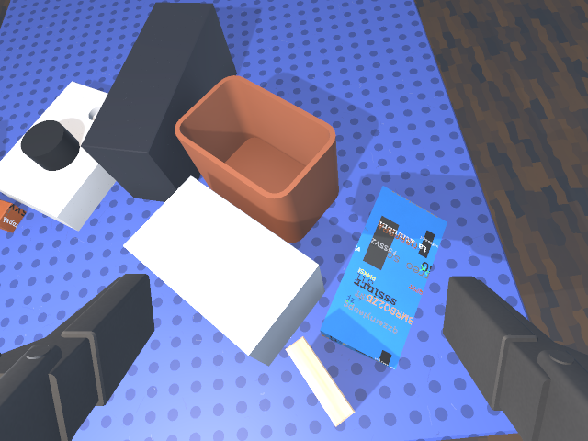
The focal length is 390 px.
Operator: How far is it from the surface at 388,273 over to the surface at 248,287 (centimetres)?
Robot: Around 11.6 centimetres
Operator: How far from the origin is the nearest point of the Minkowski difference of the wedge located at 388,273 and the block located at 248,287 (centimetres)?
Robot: Around 1.2 centimetres
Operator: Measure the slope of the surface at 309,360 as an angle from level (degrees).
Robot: Around 0°
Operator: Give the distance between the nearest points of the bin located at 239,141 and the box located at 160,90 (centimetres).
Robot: Around 1.0 centimetres
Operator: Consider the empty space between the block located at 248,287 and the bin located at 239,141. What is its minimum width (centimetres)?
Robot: Around 1.4 centimetres
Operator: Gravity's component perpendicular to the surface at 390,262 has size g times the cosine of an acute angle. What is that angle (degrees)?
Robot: Around 23°
